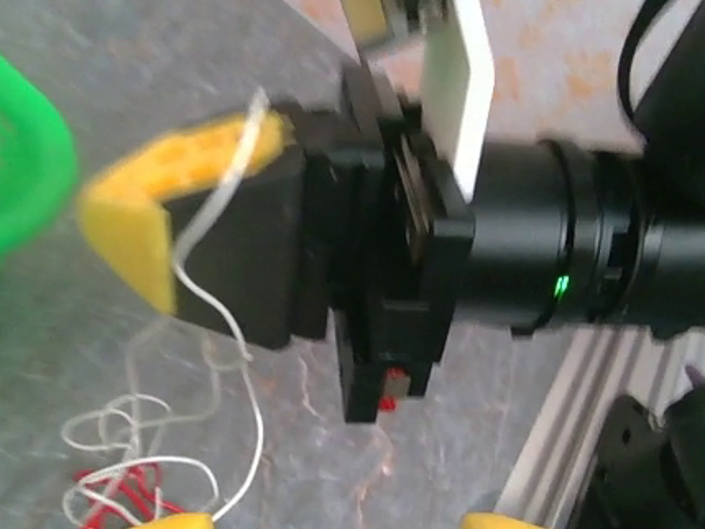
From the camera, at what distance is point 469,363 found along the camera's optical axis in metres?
0.484

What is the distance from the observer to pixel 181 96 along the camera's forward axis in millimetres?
517

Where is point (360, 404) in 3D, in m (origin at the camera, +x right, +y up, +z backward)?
(0.002, -0.038, -0.172)

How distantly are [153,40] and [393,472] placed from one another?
395mm

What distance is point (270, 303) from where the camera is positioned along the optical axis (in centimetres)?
17.8

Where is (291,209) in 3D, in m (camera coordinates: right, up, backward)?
(-0.015, 0.014, -0.163)

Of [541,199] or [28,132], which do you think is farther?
[28,132]

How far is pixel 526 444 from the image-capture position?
463 millimetres

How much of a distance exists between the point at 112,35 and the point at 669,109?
472mm

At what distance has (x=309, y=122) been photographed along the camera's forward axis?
18.1 cm

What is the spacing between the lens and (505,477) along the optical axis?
0.438m

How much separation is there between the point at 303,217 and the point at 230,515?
23.6 centimetres

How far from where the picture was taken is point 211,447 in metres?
0.360

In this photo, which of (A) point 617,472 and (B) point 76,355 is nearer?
(B) point 76,355

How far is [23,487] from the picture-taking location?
306mm

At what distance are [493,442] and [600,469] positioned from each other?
8.7cm

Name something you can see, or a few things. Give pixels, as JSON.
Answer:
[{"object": "white cable", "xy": [262, 431]}]

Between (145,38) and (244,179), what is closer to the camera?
(244,179)
